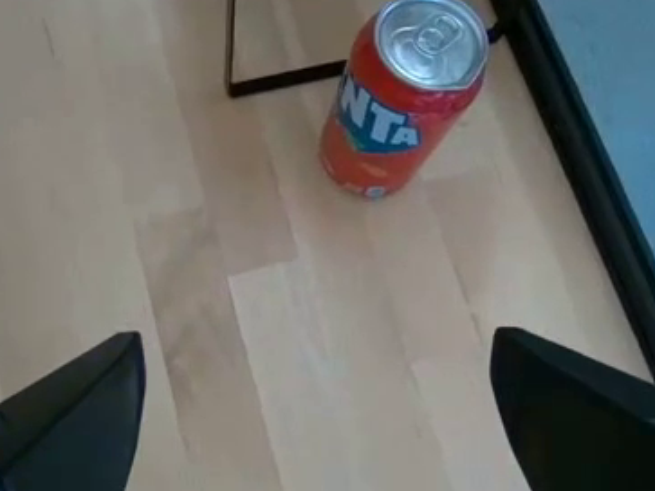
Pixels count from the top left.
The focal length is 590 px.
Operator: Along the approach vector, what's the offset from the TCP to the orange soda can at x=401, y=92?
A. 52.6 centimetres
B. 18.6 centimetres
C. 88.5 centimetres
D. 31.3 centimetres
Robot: B
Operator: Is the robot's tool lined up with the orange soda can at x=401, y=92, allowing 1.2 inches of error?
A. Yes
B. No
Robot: B
